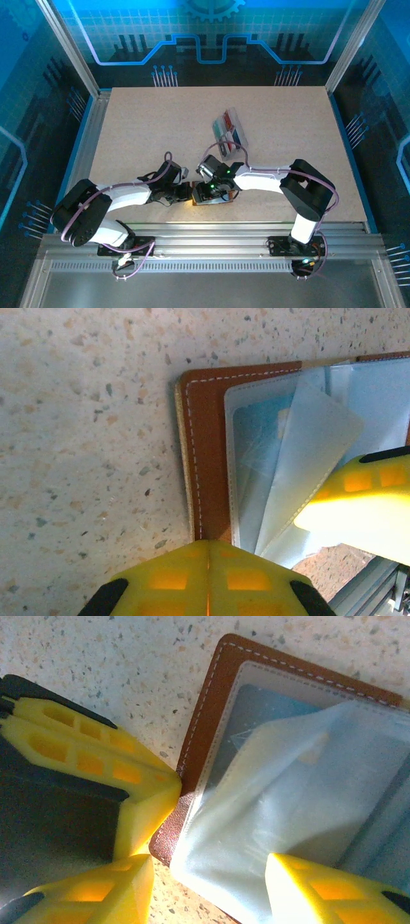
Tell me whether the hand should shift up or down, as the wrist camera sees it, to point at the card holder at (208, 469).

Shift up.

